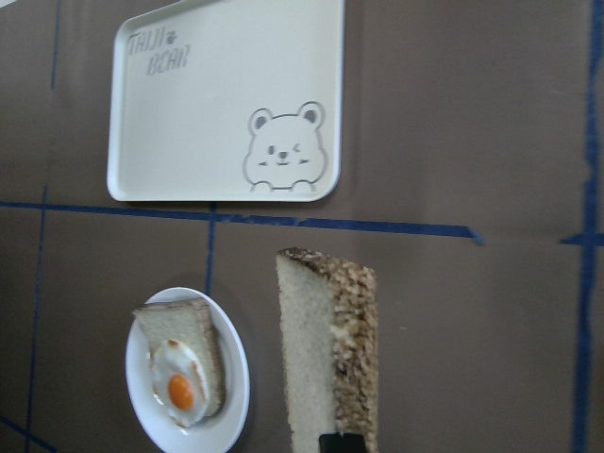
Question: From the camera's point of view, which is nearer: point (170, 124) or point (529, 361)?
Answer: point (529, 361)

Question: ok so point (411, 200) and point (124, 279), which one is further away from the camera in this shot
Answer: point (124, 279)

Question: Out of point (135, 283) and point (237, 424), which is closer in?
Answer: point (237, 424)

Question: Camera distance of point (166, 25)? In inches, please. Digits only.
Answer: 24.3

